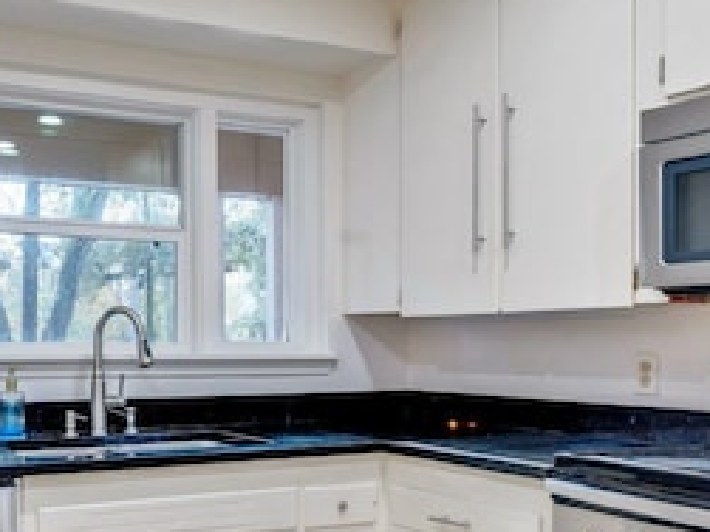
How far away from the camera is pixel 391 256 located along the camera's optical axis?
9.89ft

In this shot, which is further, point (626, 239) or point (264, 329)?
point (264, 329)

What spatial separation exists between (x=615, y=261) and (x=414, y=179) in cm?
76

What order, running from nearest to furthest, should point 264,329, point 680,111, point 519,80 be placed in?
point 680,111, point 519,80, point 264,329

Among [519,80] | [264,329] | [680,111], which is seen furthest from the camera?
[264,329]

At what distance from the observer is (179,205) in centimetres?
297

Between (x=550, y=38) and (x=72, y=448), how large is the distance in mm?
1728

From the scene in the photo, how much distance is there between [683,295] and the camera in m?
2.27

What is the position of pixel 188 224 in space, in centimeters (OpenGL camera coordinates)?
(-57, 14, -296)

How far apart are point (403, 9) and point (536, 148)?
0.77 metres

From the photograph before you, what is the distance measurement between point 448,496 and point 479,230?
30.9 inches

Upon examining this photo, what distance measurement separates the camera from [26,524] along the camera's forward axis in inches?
76.6

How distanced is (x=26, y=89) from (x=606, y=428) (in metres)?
1.99

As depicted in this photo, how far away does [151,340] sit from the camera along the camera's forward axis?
2.84m

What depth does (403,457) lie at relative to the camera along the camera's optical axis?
2527 millimetres

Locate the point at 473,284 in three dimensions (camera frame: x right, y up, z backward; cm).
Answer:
(33, -6, -272)

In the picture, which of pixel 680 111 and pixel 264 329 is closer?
pixel 680 111

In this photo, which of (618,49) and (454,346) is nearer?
(618,49)

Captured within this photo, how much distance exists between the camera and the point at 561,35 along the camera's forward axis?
2.54m

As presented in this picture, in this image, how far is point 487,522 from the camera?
2.26 m

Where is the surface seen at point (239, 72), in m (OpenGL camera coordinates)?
(-0.41, 0.66, -3.03)

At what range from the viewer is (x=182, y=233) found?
9.69 ft

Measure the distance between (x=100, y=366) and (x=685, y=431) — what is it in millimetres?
1615
